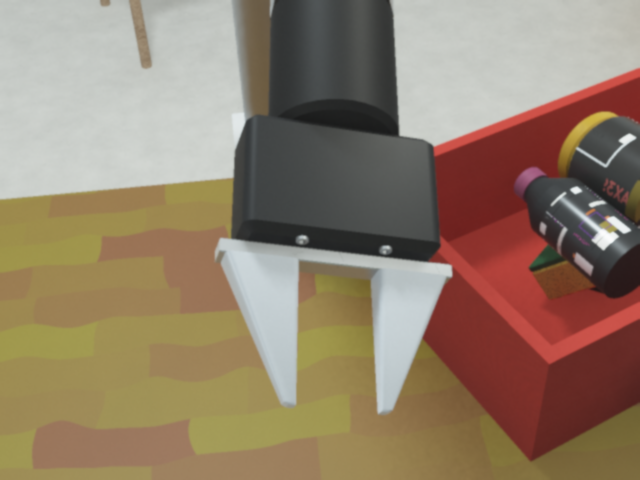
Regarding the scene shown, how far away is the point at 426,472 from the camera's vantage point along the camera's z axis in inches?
29.80

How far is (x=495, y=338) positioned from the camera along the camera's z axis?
0.738 metres

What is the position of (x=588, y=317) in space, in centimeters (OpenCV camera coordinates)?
(24.7, 7.1, 87.0)

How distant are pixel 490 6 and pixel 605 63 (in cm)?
39.9

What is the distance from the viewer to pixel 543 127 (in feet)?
3.027

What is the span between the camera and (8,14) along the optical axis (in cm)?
269.8

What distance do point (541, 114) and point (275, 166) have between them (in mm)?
592

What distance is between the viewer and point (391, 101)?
1.305 feet

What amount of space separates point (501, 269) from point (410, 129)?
1.319 meters

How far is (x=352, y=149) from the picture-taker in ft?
1.267

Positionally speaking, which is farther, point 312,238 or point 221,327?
point 221,327

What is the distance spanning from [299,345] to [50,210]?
0.339 meters

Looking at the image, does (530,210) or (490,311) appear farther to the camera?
(530,210)

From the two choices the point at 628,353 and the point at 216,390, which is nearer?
the point at 628,353

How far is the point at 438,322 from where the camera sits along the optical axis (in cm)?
82.0

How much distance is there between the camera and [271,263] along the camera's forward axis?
36.4cm

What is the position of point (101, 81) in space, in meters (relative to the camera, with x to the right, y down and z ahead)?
(-0.557, -0.404, 2.415)

